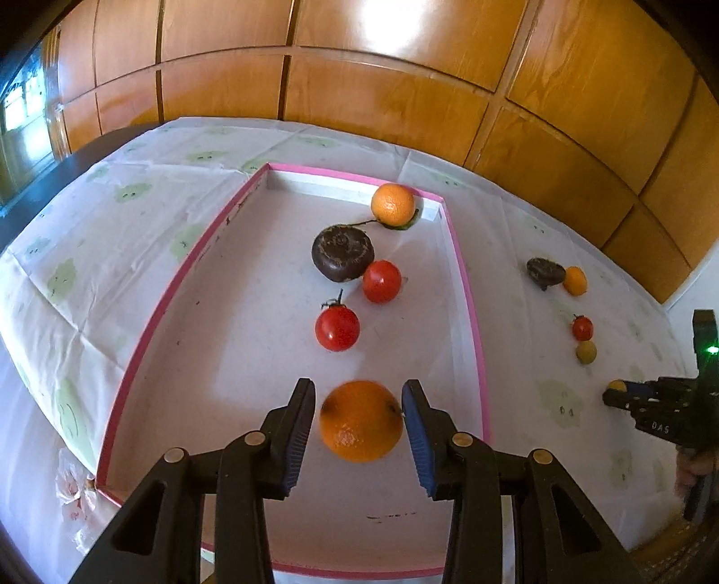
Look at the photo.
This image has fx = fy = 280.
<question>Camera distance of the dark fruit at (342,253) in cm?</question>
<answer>18.3cm</answer>
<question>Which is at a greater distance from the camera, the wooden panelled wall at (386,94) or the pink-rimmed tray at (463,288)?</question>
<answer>The wooden panelled wall</answer>
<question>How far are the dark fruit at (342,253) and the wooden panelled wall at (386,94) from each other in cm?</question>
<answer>39.1cm</answer>
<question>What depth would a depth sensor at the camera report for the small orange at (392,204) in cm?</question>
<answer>22.6cm</answer>
